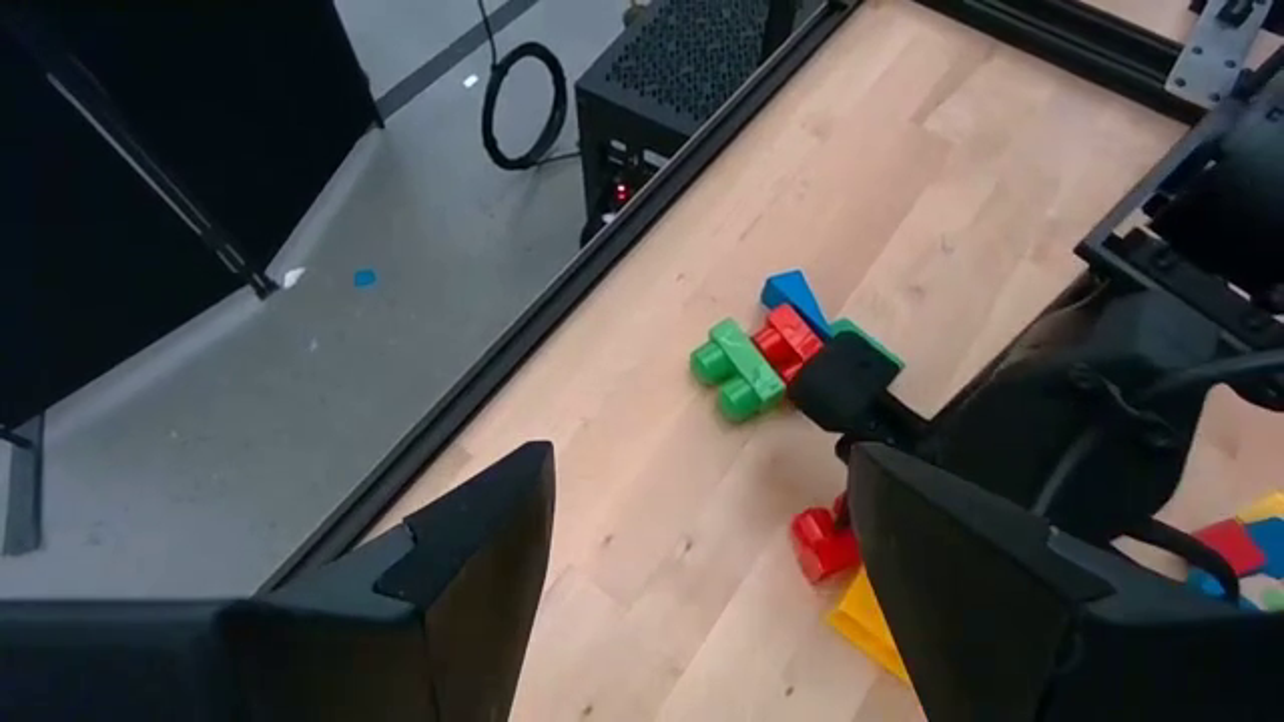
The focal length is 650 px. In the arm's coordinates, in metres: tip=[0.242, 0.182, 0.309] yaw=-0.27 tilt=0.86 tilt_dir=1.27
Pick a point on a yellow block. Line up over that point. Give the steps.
Yellow block: pixel (857, 620)
Where the gripper would land: (651, 662)
Gap right in the picture ≈ 0.119 m
Gap up in the picture ≈ 0.019 m
Picture right, in the arm's axes = (cos(yaw), sin(yaw)) = (cos(-0.27), sin(-0.27)) = (0.964, -0.267)
Picture up, in the arm's axes = (-sin(yaw), cos(yaw)) = (0.267, 0.964)
Move = gap right × picture right + gap up × picture up = 0.119 × (0.964, -0.267) + 0.019 × (0.267, 0.964) = (0.120, -0.013) m
Target = tip + move = (0.242, 0.182) + (0.120, -0.013) = (0.362, 0.169) m
Distance to move = √(0.120² + (-0.013)²) = 0.121 m
Lined up before moving (within 0.02 m)? 0.121 ≥ 0.02, so no
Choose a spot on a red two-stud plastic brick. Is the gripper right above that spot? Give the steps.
Red two-stud plastic brick: pixel (787, 339)
Where the gripper would land: (651, 662)
Gap right in the picture ≈ 0.090 m
Gap up in the picture ≈ 0.194 m
Picture right, in the arm's axes = (cos(yaw), sin(yaw)) = (cos(-0.27), sin(-0.27)) = (0.964, -0.267)
Picture up, in the arm's axes = (-sin(yaw), cos(yaw)) = (0.267, 0.964)
Move = gap right × picture right + gap up × picture up = 0.090 × (0.964, -0.267) + 0.194 × (0.267, 0.964) = (0.139, 0.163) m
Target = tip + move = (0.242, 0.182) + (0.139, 0.163) = (0.381, 0.345) m
Distance to move = √(0.139² + 0.163²) = 0.214 m
Lined up (within 0.02 m)? 0.214 ≥ 0.02, so no
